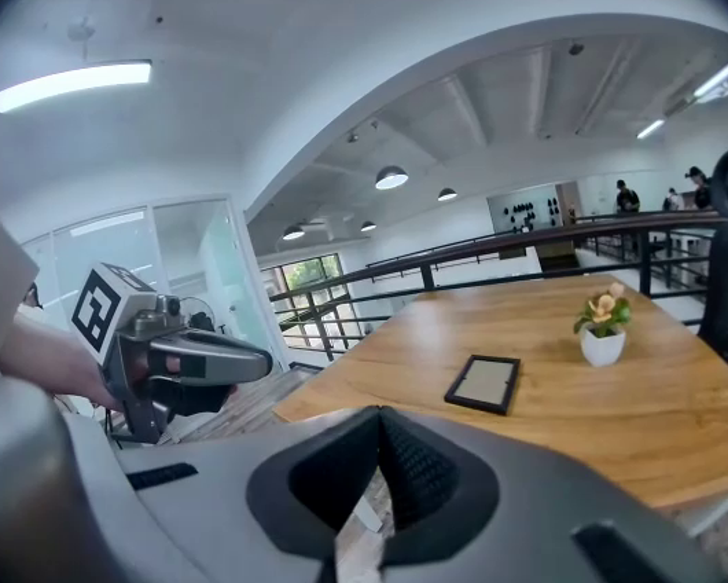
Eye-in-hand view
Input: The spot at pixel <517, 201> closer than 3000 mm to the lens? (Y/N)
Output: N.
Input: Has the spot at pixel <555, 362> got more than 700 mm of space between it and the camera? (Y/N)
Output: N.
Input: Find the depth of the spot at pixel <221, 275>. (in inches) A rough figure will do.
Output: ~112 in.
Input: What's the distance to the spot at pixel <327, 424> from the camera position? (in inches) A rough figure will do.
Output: ~3 in.
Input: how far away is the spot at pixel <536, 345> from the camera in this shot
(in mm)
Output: ~386 mm.
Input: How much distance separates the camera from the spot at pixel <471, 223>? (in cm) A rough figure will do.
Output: ~537 cm.
